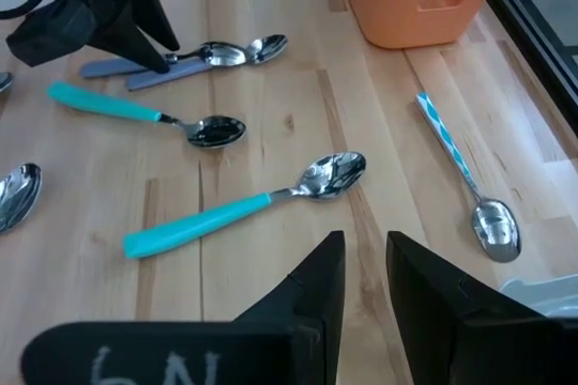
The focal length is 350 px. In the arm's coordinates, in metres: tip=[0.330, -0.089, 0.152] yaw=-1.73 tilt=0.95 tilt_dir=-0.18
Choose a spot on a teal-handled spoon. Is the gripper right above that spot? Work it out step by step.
Teal-handled spoon: at (216, 129)
Where the gripper would land: (345, 341)
Error right in the picture: about -0.114 m
Error up in the picture: about 0.168 m
Picture right, in the arm's axes = (cos(yaw), sin(yaw)) = (cos(-1.73), sin(-1.73)) = (-0.159, -0.987)
Picture up, in the arm's axes = (-sin(yaw), cos(yaw)) = (0.987, -0.159)
Move = error right * picture right + error up * picture up = -0.114 * (-0.159, -0.987) + 0.168 * (0.987, -0.159) = (0.184, 0.086) m
Target = tip + move = (0.330, -0.089) + (0.184, 0.086) = (0.514, -0.003) m
Length of the move = sqrt(0.184^2 + 0.086^2) = 0.203 m
Lined up (within 0.02 m)? 0.203 >= 0.02, so no
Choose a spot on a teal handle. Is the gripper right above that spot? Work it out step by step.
Teal handle: at (147, 242)
Where the gripper would land: (345, 341)
Error right in the picture: about -0.144 m
Error up in the picture: about 0.061 m
Picture right, in the arm's axes = (cos(yaw), sin(yaw)) = (cos(-1.73), sin(-1.73)) = (-0.159, -0.987)
Picture up, in the arm's axes = (-sin(yaw), cos(yaw)) = (0.987, -0.159)
Move = error right * picture right + error up * picture up = -0.144 * (-0.159, -0.987) + 0.061 * (0.987, -0.159) = (0.083, 0.132) m
Target = tip + move = (0.330, -0.089) + (0.083, 0.132) = (0.413, 0.043) m
Length of the move = sqrt(0.083^2 + 0.132^2) = 0.156 m
Lined up (within 0.02 m)? 0.156 >= 0.02, so no
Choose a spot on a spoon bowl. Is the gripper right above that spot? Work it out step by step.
Spoon bowl: at (21, 183)
Where the gripper would land: (345, 341)
Error right in the picture: about -0.251 m
Error up in the picture: about 0.105 m
Picture right, in the arm's axes = (cos(yaw), sin(yaw)) = (cos(-1.73), sin(-1.73)) = (-0.159, -0.987)
Picture up, in the arm's axes = (-sin(yaw), cos(yaw)) = (0.987, -0.159)
Move = error right * picture right + error up * picture up = -0.251 * (-0.159, -0.987) + 0.105 * (0.987, -0.159) = (0.144, 0.231) m
Target = tip + move = (0.330, -0.089) + (0.144, 0.231) = (0.474, 0.142) m
Length of the move = sqrt(0.144^2 + 0.231^2) = 0.272 m
Lined up (within 0.02 m)? 0.272 >= 0.02, so no
